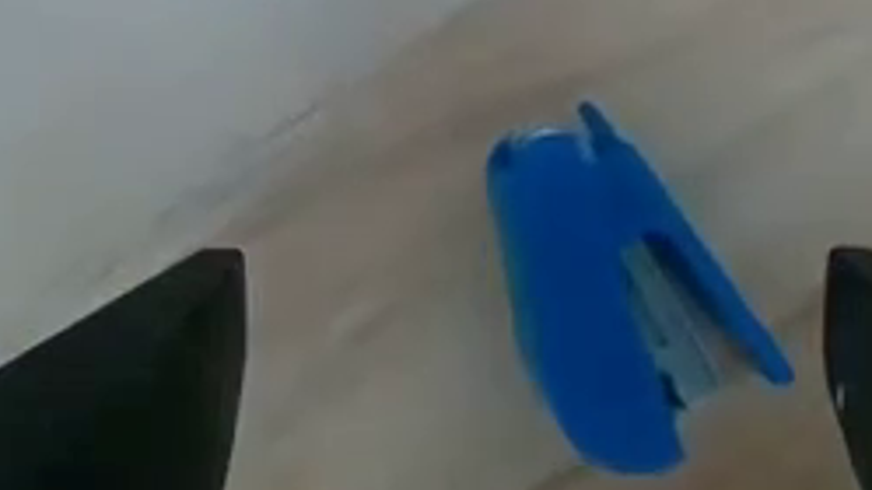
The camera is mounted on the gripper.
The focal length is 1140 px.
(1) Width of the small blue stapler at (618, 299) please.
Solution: 2.3 centimetres
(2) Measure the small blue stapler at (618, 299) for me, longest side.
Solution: 3.8 centimetres
